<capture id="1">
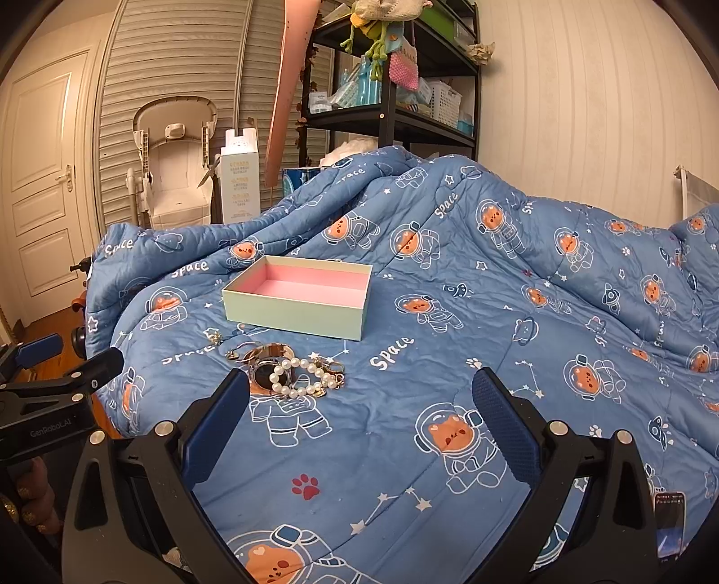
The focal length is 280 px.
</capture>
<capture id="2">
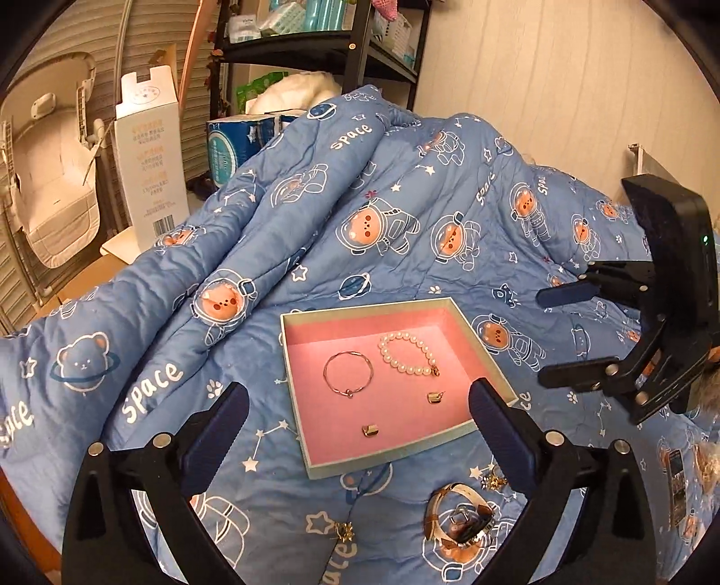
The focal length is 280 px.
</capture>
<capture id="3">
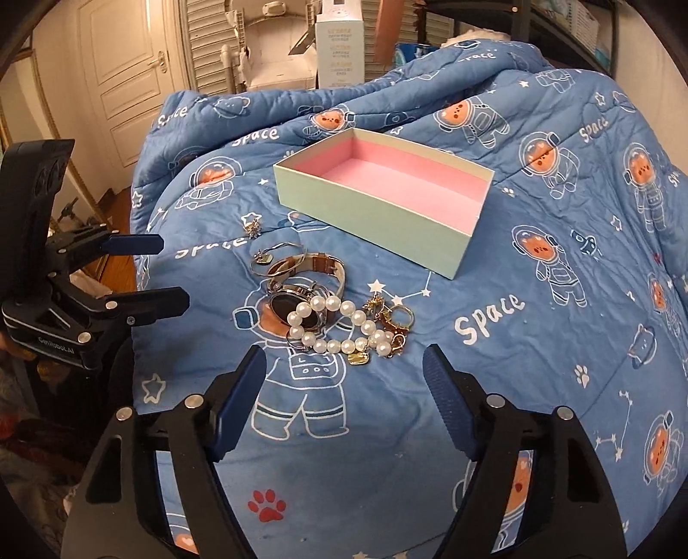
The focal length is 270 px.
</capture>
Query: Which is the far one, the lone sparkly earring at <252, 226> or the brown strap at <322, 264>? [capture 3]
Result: the lone sparkly earring
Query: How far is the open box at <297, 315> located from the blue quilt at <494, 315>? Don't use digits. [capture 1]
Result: three hundred seventeen millimetres
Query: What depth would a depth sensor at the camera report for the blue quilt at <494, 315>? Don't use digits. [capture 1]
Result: four hundred twenty-four millimetres
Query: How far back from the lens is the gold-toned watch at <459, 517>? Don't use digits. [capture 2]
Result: one hundred seventy-five millimetres
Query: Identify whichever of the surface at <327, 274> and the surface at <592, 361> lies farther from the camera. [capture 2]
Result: the surface at <327, 274>
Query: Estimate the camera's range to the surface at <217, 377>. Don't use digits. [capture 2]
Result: two hundred forty millimetres
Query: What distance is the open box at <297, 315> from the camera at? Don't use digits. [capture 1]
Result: three hundred fifty millimetres
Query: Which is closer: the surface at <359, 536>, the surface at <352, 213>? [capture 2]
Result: the surface at <359, 536>
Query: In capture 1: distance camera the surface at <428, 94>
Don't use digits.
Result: nine hundred forty-nine millimetres
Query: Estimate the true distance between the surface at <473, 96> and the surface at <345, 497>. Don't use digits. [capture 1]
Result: one thousand six hundred ninety-six millimetres
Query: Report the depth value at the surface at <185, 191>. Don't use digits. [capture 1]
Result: one thousand one hundred ninety-four millimetres
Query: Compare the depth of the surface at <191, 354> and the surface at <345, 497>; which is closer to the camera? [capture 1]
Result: the surface at <345, 497>
